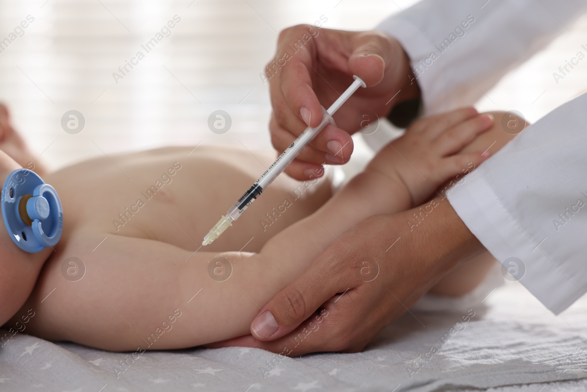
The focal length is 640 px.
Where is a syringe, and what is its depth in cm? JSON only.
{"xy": [279, 165], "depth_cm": 33.9}
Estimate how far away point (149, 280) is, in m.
0.312
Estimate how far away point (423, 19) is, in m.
0.430
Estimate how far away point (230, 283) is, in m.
0.319
